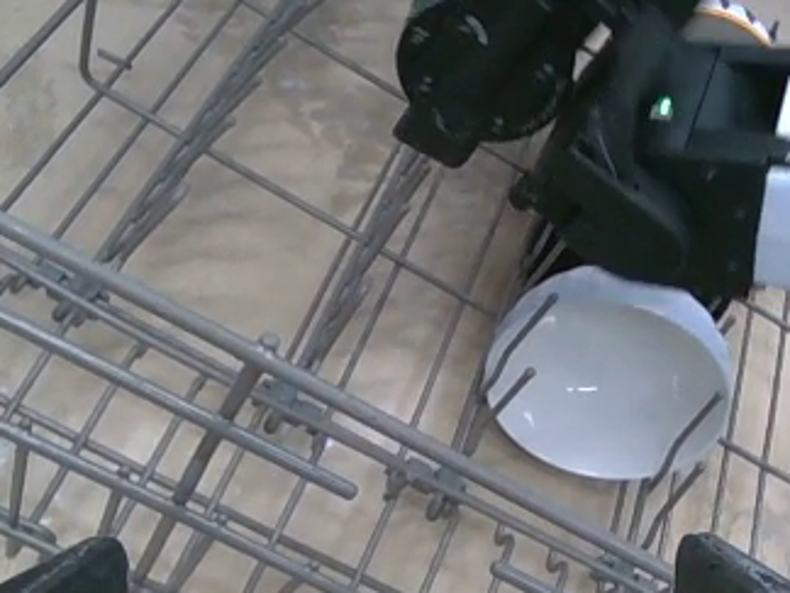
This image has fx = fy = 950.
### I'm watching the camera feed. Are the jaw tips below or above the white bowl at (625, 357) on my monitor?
below

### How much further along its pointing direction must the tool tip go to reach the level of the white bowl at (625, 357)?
approximately 0.238 m

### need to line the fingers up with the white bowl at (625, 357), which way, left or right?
right

